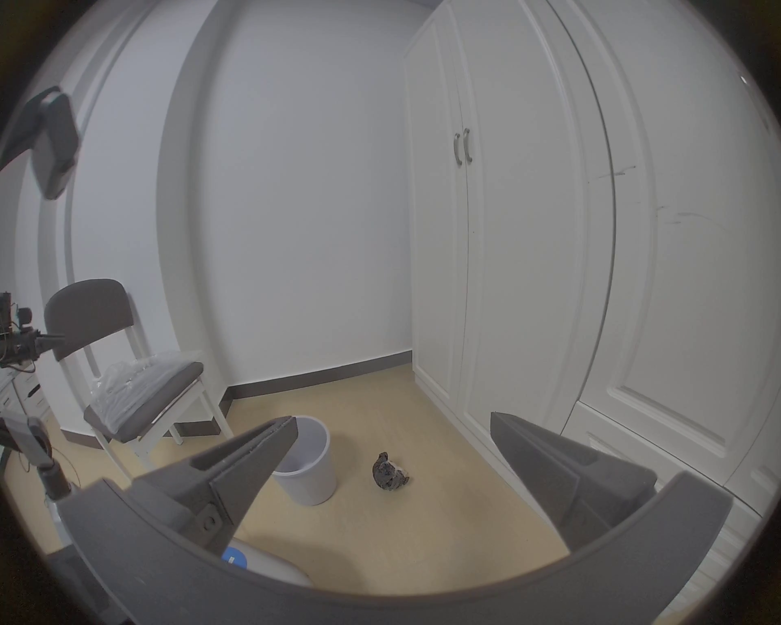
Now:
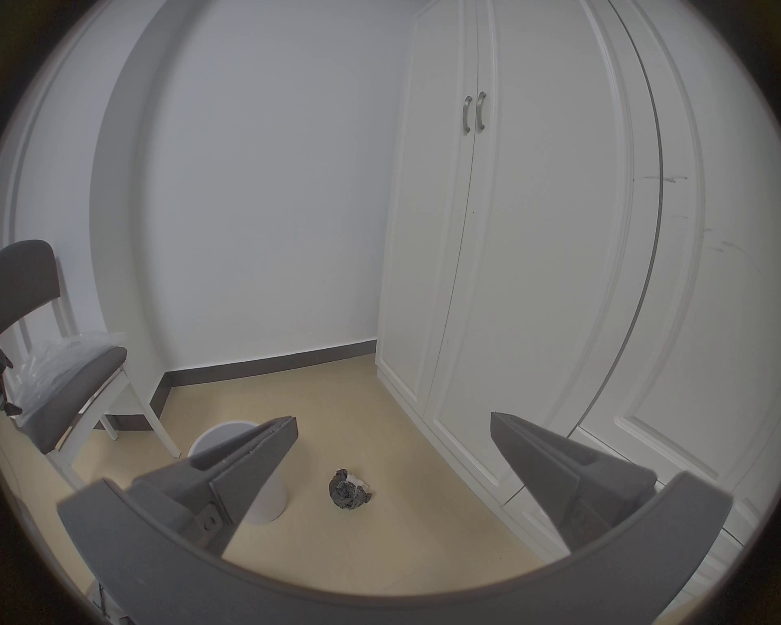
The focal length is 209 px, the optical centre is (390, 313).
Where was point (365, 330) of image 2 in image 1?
[401, 341]
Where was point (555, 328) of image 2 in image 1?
[545, 318]
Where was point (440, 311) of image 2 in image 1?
[459, 316]
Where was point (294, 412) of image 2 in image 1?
[343, 414]
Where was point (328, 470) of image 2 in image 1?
[372, 457]
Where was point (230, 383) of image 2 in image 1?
[286, 393]
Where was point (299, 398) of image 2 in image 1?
[347, 403]
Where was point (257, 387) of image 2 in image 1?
[310, 396]
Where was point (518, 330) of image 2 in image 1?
[518, 324]
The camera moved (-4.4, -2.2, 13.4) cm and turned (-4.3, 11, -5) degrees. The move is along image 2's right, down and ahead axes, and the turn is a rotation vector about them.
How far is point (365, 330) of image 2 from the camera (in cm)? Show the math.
Same point in image 1: (401, 341)
Lens distortion: small
Without the rotation = (401, 341) rotated by (4.3, -11, 5) degrees = (359, 324)
Shift in x = 359 − 365 = -6 px, too small to triangulate
Estimated depth ≈ 119.0 cm
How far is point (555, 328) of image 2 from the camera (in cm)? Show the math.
Same point in image 1: (545, 318)
Lens distortion: too large to triangulate
Estimated depth ≈ 32.6 cm
